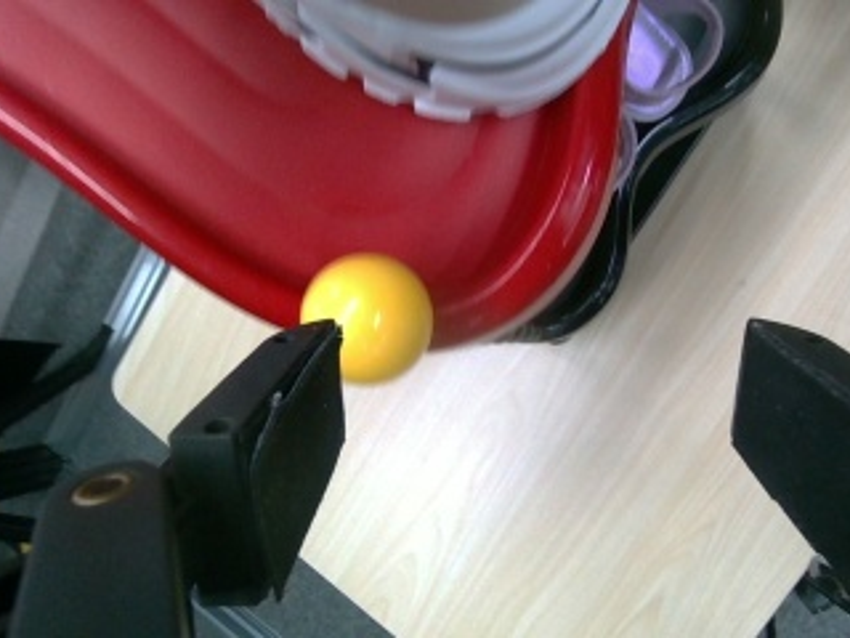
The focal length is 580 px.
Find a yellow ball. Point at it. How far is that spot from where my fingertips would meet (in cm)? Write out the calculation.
Where the fingertips would meet: pixel (533, 357), depth ≈ 11.4 cm
Yellow ball: pixel (370, 317), depth ≈ 13.1 cm
Forward = object depth − fingertip depth = 13.1 − 11.4 = 1.7 cm
Right of the fingertips ≈ -3.5 cm
Down from the fingertips ≈ -0.8 cm
Total distance = √(forward² + right² + down²) = √(1.7² + (-3.5)² + (-0.8)²) = 4.0 cm
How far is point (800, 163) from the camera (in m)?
0.426
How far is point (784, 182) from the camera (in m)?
0.428
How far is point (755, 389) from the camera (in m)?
0.095
